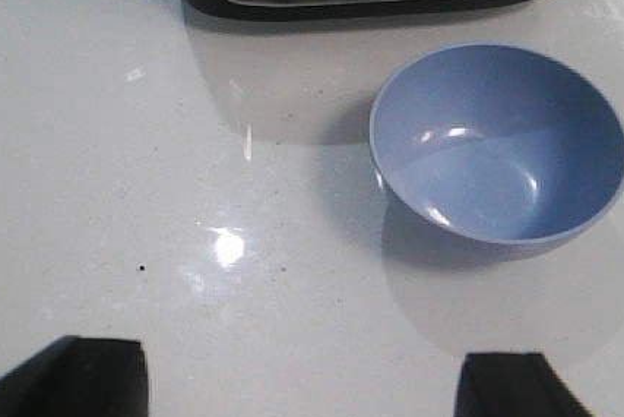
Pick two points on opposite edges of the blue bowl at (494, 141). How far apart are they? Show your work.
True size ≈ 13.3 cm
Edge pixels: (374, 103), (623, 186)
Size in pixels = sqrt((623 - 374)^2 + (186 - 103)^2) = 262 px
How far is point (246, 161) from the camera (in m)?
0.434
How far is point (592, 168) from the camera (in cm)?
38.4
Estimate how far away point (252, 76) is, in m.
0.470
